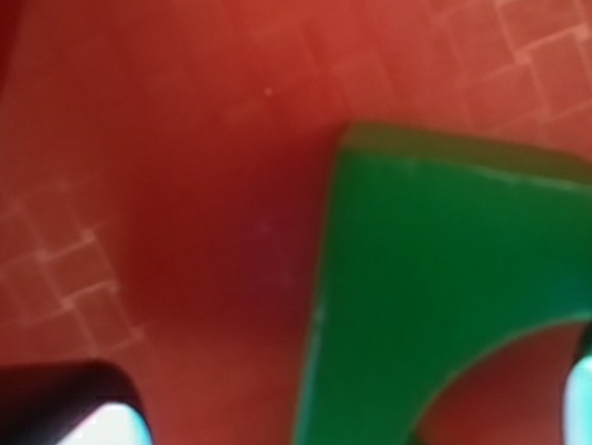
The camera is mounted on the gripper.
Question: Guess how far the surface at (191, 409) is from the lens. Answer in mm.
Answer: Roughly 91 millimeters.

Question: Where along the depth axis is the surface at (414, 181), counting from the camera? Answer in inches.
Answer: 2.2 inches, roughly.

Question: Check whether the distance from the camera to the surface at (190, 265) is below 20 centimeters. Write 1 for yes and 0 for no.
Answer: 1

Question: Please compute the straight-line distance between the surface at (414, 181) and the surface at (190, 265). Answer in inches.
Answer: They're about 1.6 inches apart.

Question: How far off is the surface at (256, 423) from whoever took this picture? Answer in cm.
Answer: Estimated at 9.0 centimeters.

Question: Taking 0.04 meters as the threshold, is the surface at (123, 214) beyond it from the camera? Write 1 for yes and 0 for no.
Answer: 1

